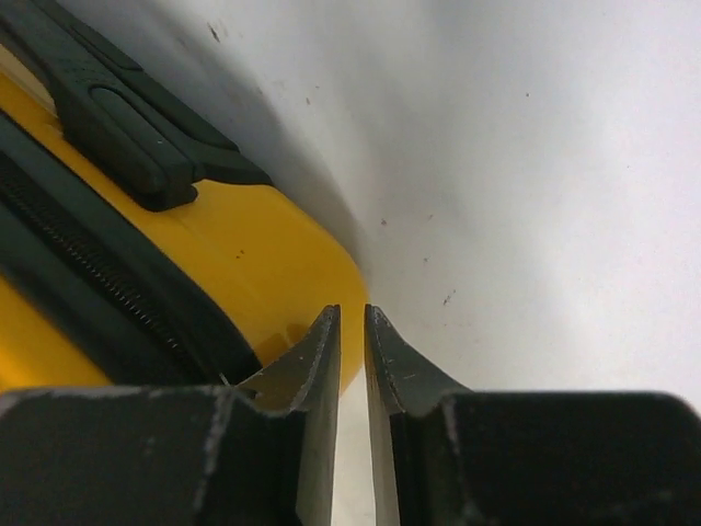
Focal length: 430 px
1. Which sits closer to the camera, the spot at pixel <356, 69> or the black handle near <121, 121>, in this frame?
The black handle near <121, 121>
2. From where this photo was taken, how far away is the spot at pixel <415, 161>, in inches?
Approx. 7.8 in
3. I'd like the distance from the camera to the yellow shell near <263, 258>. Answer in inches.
Approx. 6.5 in
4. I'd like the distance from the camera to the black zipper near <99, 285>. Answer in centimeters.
Approx. 11.6 cm
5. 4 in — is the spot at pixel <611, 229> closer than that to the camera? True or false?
False
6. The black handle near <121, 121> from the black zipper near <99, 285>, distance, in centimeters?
Approx. 6.4 cm
